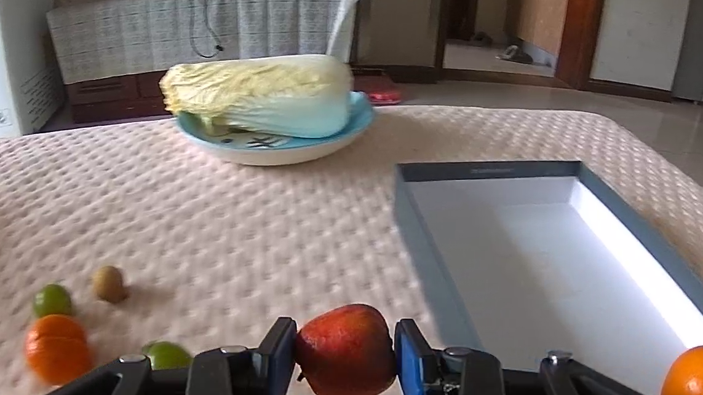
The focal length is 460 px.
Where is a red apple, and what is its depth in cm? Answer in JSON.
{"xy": [345, 357], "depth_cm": 13.0}
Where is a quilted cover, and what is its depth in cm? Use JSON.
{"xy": [219, 249], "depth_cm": 31.6}
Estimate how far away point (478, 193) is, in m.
0.362
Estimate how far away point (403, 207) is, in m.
0.324
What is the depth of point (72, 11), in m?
1.400
